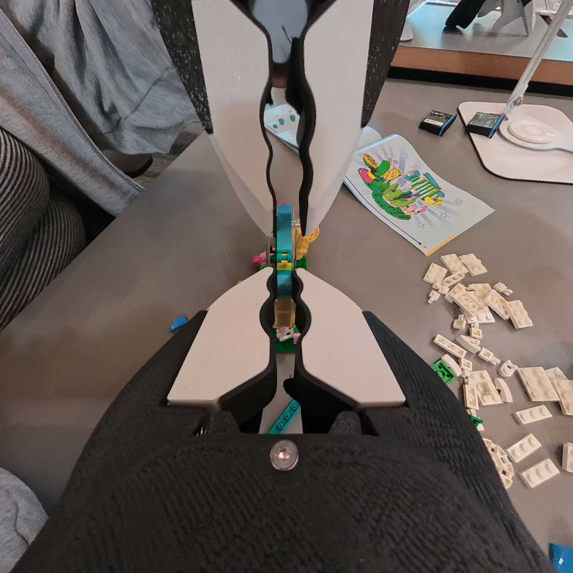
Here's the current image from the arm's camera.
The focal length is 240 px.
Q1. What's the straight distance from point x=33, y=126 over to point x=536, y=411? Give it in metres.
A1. Around 0.492 m, point to point.

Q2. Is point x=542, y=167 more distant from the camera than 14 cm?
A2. Yes

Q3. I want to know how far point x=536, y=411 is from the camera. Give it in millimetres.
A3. It's 176 mm away.

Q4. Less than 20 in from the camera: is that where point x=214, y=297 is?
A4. Yes

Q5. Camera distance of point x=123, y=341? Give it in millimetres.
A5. Looks like 214 mm.

